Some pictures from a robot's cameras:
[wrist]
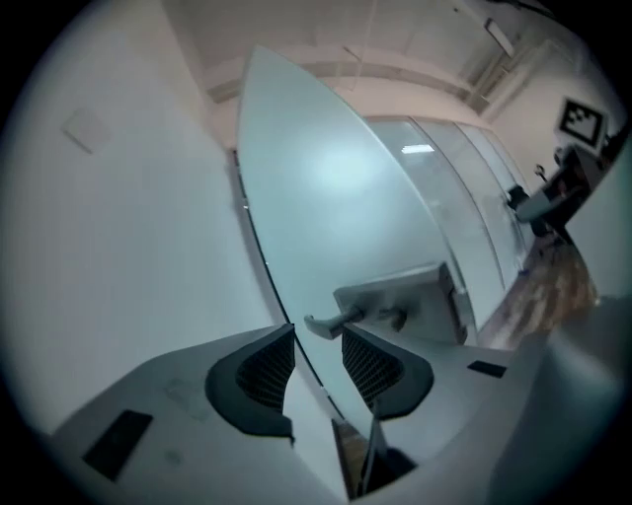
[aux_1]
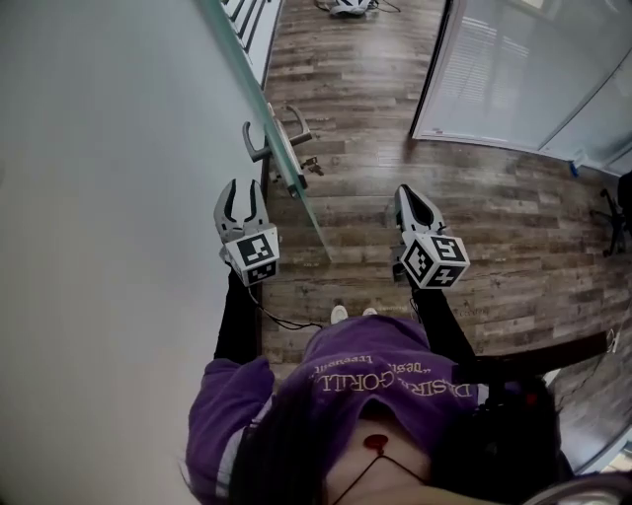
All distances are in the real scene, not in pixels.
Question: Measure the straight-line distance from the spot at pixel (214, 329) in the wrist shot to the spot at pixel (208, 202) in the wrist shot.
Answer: About 53.0 cm

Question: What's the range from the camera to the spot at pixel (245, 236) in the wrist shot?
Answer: About 90.4 cm

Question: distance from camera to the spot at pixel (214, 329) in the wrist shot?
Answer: About 33.9 cm

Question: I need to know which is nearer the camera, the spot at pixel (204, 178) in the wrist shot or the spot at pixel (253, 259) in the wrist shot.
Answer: The spot at pixel (204, 178) in the wrist shot

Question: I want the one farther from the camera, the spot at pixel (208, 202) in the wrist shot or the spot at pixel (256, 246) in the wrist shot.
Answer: The spot at pixel (256, 246) in the wrist shot

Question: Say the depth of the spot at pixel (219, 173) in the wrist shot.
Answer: About 78.3 cm

